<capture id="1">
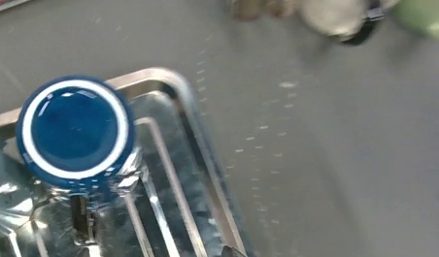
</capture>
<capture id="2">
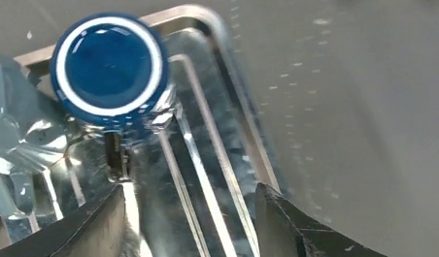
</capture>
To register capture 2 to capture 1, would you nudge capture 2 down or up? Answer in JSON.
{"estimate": "down"}
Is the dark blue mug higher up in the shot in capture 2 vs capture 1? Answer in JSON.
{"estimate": "yes"}
